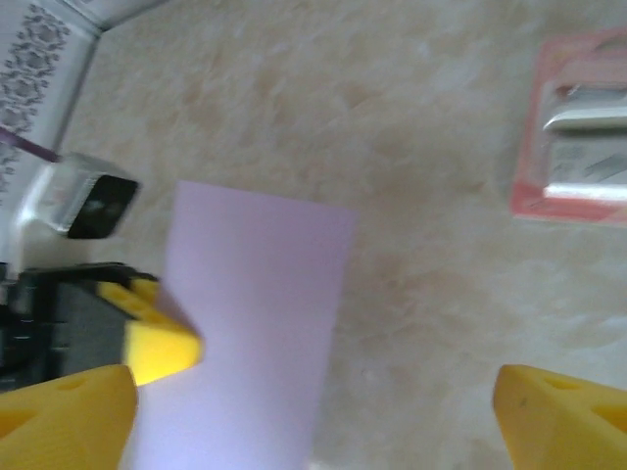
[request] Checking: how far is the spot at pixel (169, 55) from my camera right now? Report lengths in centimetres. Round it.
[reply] 58 cm
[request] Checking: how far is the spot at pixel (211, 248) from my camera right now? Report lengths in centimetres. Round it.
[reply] 21 cm
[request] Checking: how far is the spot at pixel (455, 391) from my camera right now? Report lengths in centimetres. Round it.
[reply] 24 cm
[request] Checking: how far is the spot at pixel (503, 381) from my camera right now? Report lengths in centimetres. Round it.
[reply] 9 cm
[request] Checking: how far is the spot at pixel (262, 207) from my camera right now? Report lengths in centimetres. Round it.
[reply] 20 cm
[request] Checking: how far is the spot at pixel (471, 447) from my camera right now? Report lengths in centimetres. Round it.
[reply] 23 cm
